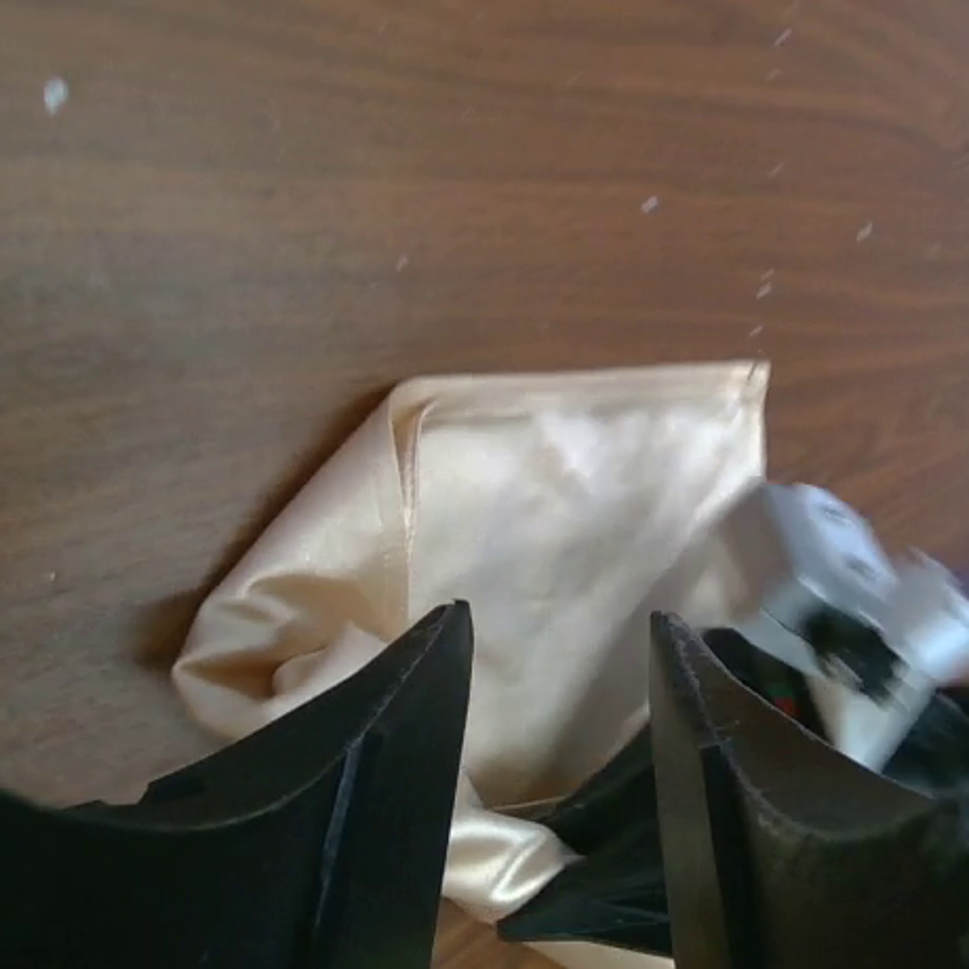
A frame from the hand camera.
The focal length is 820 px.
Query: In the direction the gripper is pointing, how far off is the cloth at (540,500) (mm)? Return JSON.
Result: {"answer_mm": 107}
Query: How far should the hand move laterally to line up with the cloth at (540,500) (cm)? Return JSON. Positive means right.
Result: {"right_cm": -1.3}
